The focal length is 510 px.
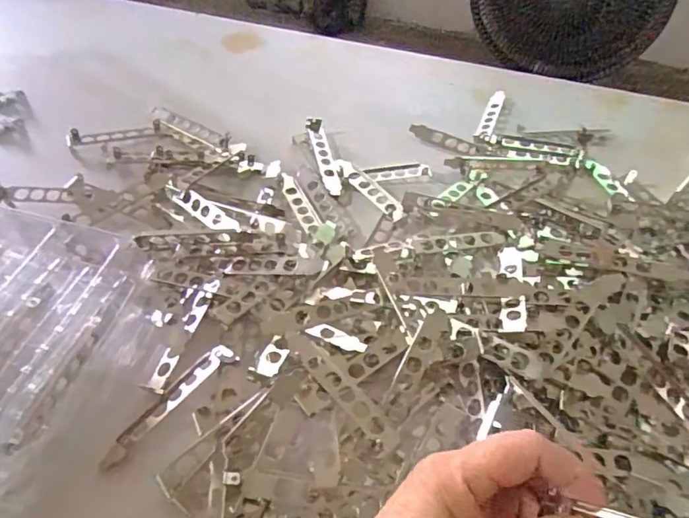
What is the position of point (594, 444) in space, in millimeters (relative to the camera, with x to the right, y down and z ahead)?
(184, 137, 378)

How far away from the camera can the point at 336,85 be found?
724 millimetres

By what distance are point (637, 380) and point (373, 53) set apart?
0.583 meters

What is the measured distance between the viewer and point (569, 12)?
996mm

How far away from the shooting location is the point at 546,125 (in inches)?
26.19

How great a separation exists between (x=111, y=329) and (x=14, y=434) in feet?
0.309

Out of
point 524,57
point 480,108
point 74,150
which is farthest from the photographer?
point 524,57

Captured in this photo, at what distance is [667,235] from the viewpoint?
54.0 centimetres

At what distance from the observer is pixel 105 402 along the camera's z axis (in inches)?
15.01

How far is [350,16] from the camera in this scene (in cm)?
269.0

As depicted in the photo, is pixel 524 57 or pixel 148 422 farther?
pixel 524 57

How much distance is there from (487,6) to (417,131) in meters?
0.548

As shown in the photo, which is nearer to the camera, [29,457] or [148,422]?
[29,457]

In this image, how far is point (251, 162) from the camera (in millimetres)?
590

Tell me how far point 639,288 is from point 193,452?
399 mm

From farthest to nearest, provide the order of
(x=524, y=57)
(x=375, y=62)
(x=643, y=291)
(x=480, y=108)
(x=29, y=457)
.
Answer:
1. (x=524, y=57)
2. (x=375, y=62)
3. (x=480, y=108)
4. (x=643, y=291)
5. (x=29, y=457)

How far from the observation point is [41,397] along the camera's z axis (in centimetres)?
34.3

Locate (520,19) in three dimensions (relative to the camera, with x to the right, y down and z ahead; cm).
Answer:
(35.2, -47.9, 102.4)

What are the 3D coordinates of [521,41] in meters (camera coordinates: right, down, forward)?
(0.363, -0.446, 1.050)

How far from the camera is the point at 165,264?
474 mm

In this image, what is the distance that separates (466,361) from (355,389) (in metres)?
0.098

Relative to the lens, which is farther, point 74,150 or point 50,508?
point 74,150

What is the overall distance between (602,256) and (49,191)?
556 millimetres
